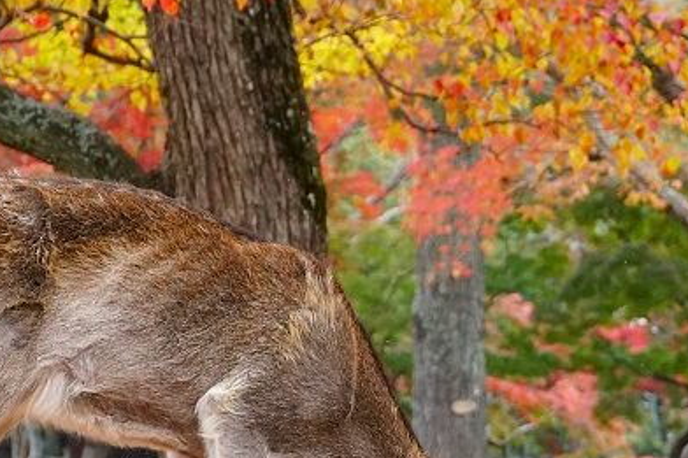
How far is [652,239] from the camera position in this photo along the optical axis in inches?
1026

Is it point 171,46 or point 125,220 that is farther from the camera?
point 171,46

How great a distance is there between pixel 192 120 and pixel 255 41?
0.59 meters

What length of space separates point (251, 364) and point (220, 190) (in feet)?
13.5

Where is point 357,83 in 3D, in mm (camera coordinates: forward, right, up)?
(22034, 152, 1674)

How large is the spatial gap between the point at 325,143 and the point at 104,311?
61.5 ft

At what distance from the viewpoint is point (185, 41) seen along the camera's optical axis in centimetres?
1099

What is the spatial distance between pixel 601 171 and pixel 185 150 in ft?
43.9

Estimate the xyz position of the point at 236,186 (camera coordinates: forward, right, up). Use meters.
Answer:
(10.83, -0.61, 0.24)

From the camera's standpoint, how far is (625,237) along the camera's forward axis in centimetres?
2640

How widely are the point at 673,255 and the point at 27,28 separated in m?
13.3

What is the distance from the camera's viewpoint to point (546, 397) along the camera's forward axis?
28840 millimetres

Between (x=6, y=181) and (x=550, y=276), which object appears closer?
(x=6, y=181)

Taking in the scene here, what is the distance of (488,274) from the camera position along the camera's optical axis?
2745 centimetres

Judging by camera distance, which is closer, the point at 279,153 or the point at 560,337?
the point at 279,153

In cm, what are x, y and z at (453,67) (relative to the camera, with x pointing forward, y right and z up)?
(2049, 117, 173)

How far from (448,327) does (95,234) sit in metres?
17.2

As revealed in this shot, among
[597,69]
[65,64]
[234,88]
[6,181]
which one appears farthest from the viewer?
[65,64]

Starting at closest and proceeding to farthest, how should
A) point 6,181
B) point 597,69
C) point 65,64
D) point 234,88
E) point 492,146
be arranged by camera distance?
point 6,181
point 234,88
point 597,69
point 65,64
point 492,146

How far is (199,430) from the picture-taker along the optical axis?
682cm

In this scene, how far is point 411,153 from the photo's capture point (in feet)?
85.3

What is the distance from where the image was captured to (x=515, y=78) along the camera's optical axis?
46.7 ft

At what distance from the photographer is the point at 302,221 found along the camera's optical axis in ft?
35.9
